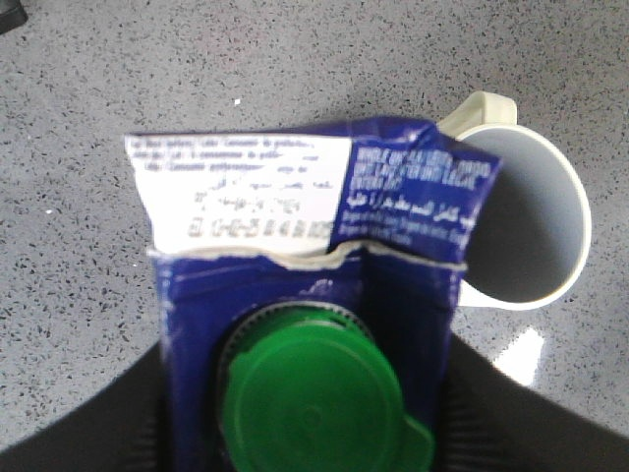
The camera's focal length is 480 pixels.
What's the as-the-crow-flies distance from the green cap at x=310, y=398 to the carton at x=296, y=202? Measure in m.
0.032m
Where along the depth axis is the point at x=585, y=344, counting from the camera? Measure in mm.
322mm
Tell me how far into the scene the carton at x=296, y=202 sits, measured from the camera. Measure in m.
0.081m
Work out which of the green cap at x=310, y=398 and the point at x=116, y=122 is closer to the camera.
the green cap at x=310, y=398
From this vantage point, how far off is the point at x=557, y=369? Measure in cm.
31.5cm
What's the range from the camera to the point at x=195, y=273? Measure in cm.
7.7cm
